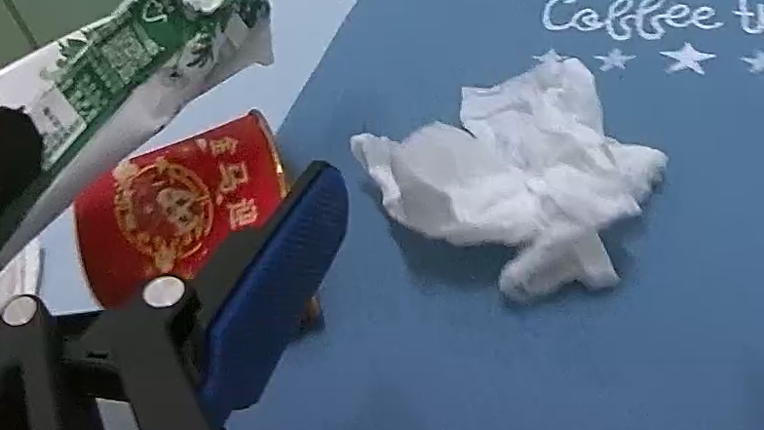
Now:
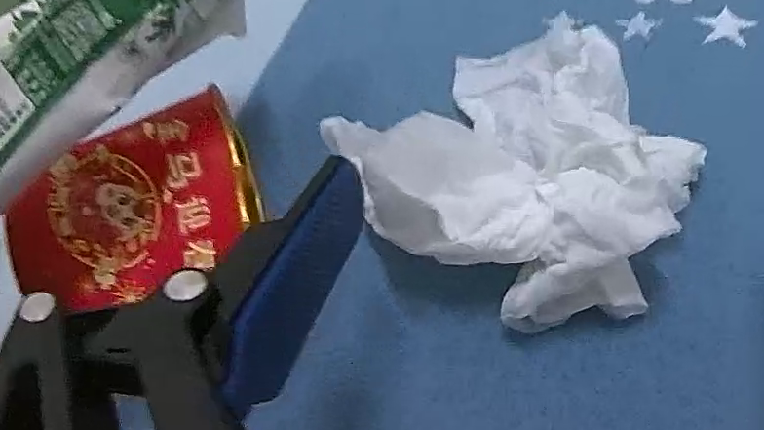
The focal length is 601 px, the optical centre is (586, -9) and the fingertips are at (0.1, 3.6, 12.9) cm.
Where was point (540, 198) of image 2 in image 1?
[531, 190]
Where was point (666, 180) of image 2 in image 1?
[630, 176]
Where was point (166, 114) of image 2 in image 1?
[217, 131]
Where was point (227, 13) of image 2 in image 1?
[257, 43]
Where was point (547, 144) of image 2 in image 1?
[535, 150]
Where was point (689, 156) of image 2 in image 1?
[652, 160]
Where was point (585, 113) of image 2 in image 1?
[565, 123]
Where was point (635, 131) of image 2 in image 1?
[608, 140]
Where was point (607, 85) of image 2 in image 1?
[583, 102]
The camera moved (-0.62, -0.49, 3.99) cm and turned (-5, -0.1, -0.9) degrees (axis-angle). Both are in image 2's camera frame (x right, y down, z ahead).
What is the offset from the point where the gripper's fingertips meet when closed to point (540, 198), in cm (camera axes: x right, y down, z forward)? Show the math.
In image 1: (531, 190)
Lens distortion: small
Corrected for the turn = (531, 190) rotated by (5, 0.1, 0.9) degrees = (531, 132)
Parallax in y = 132 - 198 = -66 px
Pixels from centre = 132 - (-9) = 141 px
Depth = (focal length * move down - pixels from centre * move ahead) / parallax = (601 * (-0.49) - 141 * 3.99) / (-66) = (-294.49 - 562.59) / (-66) = -857.08 / (-66) = 13.0 cm
Right of the camera ~ -1.0 cm
Down from the camera ~ 4.7 cm
From the fingertips = (right, down, depth) - fingertips = (-1.0, 4.7, 13.0) - (0.1, 3.6, 12.9) = (-1.1, 1.1, 0.1) cm
Would closing now pinch that exact spot? maybe
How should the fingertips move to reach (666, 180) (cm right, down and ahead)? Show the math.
In image 1: (630, 176)
Lens distortion: small
Corrected for the turn = (630, 176) rotated by (5, 0.1, 0.9) degrees = (628, 121)
Parallax in y = 121 - 180 = -59 px
Pixels from centre = 121 - (-9) = 130 px
Depth = (focal length * move down - pixels from centre * move ahead) / parallax = (601 * (-0.49) - 130 * 3.99) / (-59) = (-294.49 - 518.7) / (-59) = -813.19 / (-59) = 13.8 cm
Right of the camera ~ 1.9 cm
Down from the camera ~ 4.5 cm
From the fingertips = (right, down, depth) - fingertips = (1.9, 4.5, 13.8) - (0.1, 3.6, 12.9) = (1.8, 0.9, 0.9) cm
Would closing now pinch that exact spot? maybe
